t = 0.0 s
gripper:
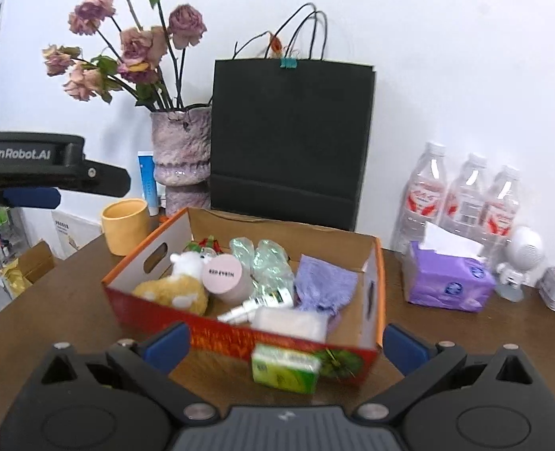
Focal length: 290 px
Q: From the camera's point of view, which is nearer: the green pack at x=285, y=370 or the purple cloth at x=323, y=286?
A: green pack
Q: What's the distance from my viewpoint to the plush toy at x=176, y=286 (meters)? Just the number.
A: 0.335
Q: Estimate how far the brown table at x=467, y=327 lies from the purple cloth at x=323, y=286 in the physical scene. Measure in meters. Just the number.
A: 0.233
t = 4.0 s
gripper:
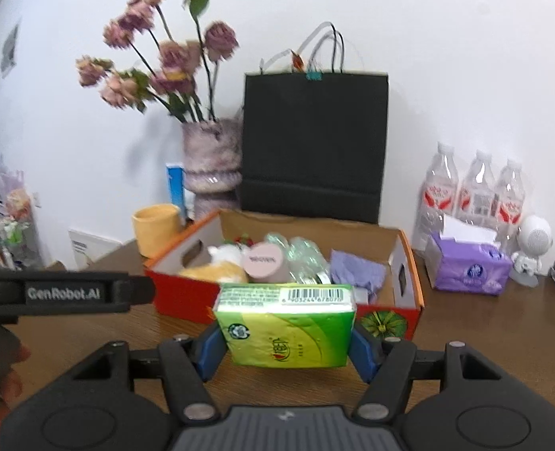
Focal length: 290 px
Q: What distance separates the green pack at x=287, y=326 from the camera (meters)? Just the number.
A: 0.118
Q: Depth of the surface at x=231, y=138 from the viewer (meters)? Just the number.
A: 0.567
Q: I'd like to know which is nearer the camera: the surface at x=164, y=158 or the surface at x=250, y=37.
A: surface at x=250, y=37
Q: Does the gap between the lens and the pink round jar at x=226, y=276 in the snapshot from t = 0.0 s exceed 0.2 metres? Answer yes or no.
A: yes
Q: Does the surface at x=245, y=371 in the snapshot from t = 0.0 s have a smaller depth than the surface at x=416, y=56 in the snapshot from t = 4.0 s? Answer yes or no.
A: yes
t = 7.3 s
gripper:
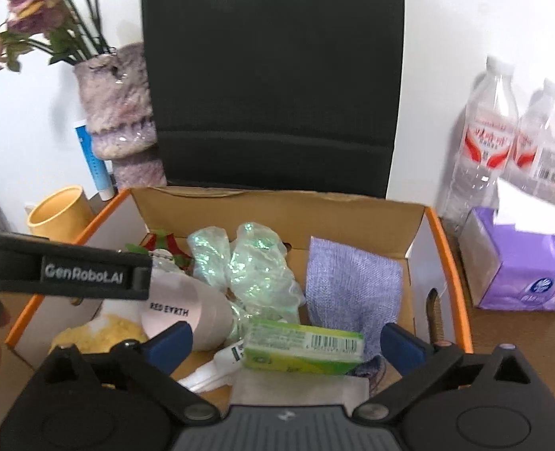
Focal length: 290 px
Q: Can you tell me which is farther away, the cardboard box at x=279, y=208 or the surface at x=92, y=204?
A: surface at x=92, y=204
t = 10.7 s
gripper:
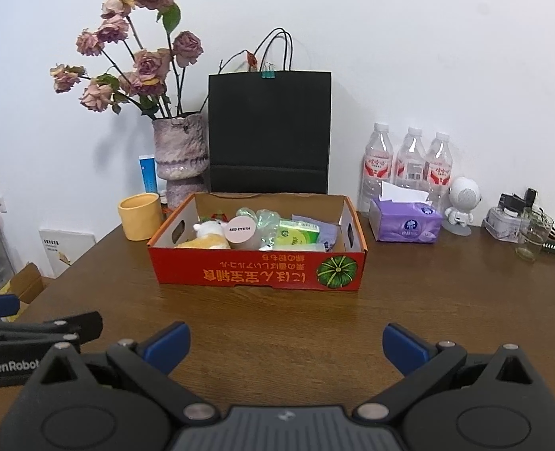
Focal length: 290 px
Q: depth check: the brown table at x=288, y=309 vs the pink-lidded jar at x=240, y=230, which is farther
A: pink-lidded jar
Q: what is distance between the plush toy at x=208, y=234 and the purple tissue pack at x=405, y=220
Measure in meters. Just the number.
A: 0.367
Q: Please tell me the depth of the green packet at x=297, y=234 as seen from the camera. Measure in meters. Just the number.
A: 0.460
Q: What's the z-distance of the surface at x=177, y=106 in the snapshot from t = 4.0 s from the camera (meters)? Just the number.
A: 0.540
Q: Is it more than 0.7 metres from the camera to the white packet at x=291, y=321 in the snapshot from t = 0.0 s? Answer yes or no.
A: no
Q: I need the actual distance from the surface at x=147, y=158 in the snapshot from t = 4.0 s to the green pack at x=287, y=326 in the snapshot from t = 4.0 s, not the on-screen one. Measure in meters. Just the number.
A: 0.805
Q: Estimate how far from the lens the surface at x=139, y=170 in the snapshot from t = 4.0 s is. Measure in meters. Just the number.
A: 0.813
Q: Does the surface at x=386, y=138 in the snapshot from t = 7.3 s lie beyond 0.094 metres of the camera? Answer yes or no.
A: yes
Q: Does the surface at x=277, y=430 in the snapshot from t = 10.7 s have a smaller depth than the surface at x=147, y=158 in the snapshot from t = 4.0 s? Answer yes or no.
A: yes
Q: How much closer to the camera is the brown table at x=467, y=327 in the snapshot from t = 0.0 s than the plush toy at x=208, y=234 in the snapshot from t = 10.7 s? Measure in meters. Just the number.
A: 0.116
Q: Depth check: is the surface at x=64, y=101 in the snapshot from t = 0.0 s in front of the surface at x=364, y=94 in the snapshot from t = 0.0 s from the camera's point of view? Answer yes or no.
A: no
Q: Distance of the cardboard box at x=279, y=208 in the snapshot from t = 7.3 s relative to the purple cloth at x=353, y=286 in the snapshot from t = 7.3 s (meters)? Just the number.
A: 0.102
